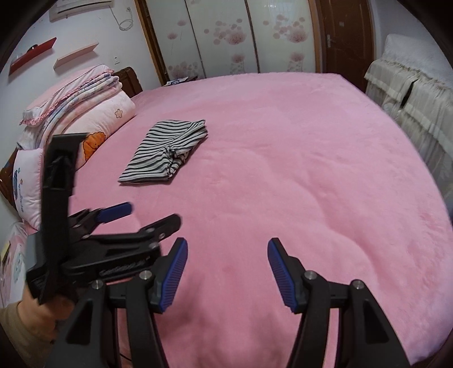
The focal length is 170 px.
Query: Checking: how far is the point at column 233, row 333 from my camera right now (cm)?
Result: around 18.6 cm
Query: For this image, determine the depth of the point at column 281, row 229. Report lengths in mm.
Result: around 279 mm
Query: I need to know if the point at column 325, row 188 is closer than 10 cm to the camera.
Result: no
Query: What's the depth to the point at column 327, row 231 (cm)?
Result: around 25.9 cm
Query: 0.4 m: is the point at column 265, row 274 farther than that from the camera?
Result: no
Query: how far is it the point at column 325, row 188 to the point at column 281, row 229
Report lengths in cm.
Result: around 13.5 cm
